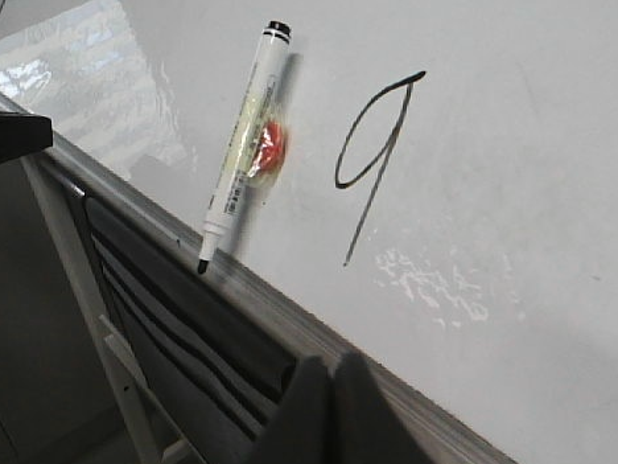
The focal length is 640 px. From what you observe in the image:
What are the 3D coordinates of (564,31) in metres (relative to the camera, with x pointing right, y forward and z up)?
(0.098, 0.247, 0.077)

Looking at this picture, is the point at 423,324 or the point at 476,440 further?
the point at 423,324

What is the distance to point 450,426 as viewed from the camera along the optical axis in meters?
0.238

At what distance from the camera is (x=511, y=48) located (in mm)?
261

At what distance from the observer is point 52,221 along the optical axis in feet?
2.886

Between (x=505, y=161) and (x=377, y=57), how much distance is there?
95 mm

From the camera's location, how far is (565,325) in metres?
0.220

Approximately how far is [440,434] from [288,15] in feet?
0.801

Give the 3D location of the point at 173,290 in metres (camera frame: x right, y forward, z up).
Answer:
(-0.110, 0.530, -0.047)

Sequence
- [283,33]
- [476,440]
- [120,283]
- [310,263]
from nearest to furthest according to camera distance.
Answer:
[476,440]
[310,263]
[283,33]
[120,283]

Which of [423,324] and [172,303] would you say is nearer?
[423,324]

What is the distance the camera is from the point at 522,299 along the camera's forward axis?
23.3 centimetres

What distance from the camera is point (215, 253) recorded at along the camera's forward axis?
1.191 ft

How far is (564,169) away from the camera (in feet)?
0.767

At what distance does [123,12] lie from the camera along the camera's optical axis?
0.519 m

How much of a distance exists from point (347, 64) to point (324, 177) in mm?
60

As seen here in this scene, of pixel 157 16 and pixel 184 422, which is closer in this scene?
pixel 157 16

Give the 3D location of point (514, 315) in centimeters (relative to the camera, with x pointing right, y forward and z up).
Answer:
(7.5, 23.3, -3.0)

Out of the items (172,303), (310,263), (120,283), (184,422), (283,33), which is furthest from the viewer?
(184,422)

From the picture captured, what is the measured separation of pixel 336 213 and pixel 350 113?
0.167 ft

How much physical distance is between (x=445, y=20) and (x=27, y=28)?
51.1 centimetres

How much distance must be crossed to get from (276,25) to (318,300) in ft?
0.474

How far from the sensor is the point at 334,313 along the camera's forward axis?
29.1 centimetres
